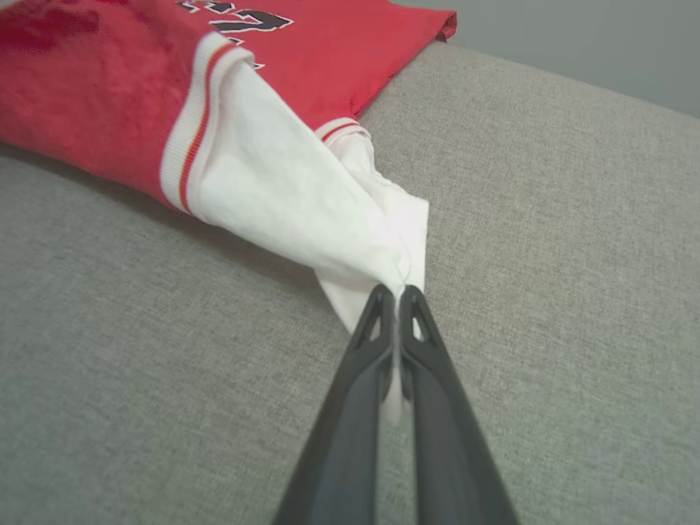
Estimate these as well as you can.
**What's the depth of the point at <71, 442> in this frame?**
0.134 m

**Tell me the distance from the viewpoint to the point at <246, 114>.**
0.135 m

**How far do you reckon the point at <246, 114> is from the point at <262, 198>?**
0.032 m

**Say how far the point at <609, 379> is from the point at <30, 432>.**
0.225 m

